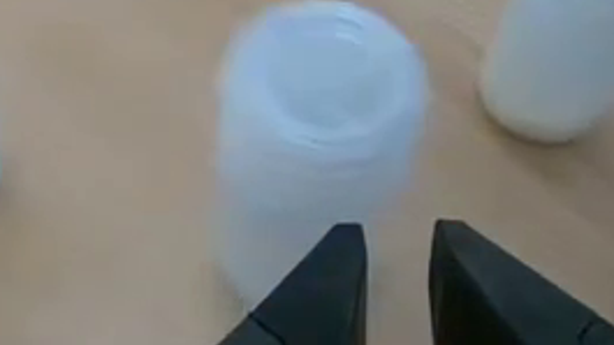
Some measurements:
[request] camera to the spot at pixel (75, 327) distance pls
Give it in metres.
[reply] 0.148 m.
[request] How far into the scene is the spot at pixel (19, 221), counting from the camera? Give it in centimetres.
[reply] 15.8 cm.
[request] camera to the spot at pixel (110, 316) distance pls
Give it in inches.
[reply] 5.9 in.
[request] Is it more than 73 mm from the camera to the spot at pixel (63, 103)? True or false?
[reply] True.
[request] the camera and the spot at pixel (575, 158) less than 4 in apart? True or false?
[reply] False.
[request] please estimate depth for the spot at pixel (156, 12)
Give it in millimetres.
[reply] 192 mm.
